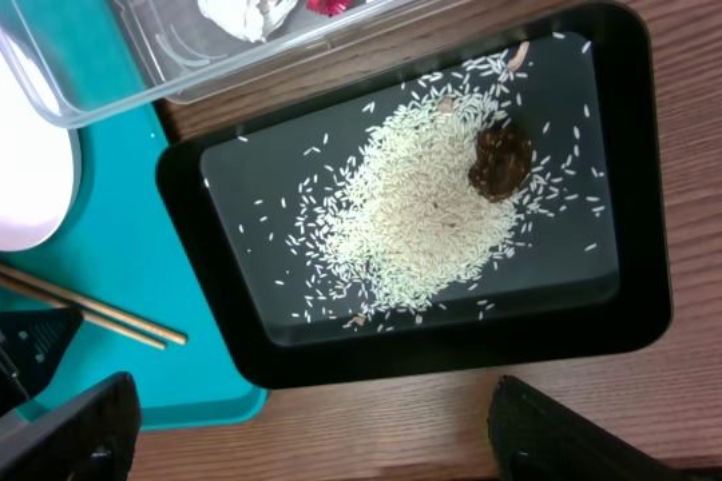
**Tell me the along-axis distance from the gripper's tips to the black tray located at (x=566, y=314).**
0.166 m.

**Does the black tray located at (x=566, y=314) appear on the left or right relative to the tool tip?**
Right.

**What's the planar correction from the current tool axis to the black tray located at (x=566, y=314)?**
Right 0.165 m, then down 0.091 m.

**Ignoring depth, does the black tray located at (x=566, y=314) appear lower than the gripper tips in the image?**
No.

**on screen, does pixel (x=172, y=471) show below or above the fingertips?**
Below.

